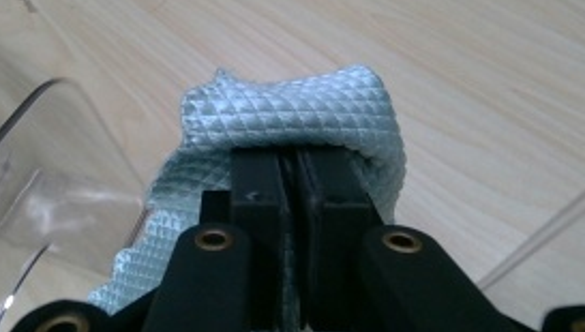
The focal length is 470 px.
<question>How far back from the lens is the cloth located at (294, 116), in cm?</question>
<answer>9.5</answer>
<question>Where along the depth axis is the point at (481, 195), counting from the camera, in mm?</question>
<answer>263</answer>
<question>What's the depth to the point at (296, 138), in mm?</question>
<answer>97</answer>
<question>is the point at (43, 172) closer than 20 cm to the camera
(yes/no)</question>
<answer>No.</answer>
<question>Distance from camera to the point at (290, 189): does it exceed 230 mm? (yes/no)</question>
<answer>No.</answer>
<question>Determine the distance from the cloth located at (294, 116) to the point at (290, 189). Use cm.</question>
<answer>1.5</answer>
